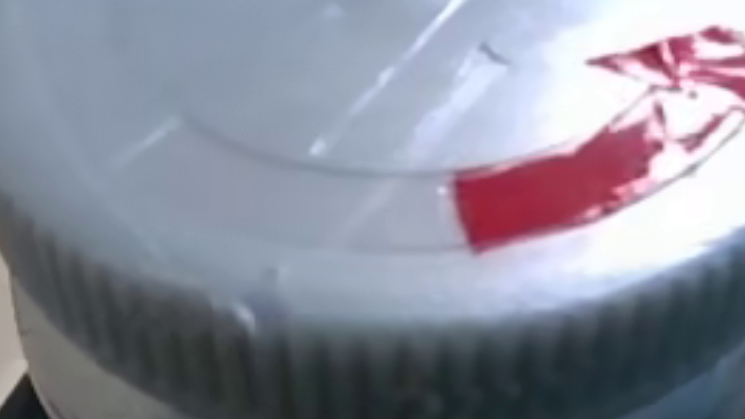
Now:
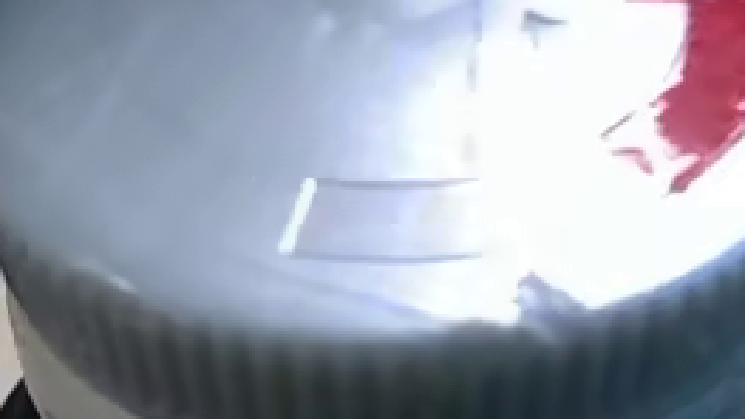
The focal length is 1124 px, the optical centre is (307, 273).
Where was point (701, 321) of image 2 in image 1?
on the gripper
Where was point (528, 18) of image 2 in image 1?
moved
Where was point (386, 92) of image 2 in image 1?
moved
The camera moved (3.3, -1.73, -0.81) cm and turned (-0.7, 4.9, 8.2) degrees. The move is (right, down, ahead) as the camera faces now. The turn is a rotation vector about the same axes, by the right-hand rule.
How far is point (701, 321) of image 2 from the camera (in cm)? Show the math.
Same point in image 1: it moves with the camera, so can't triangulate
Estimated depth ~ 6.0 cm
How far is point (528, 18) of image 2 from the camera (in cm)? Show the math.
Same point in image 1: it moved, so can't triangulate
Estimated depth ~ 6.8 cm
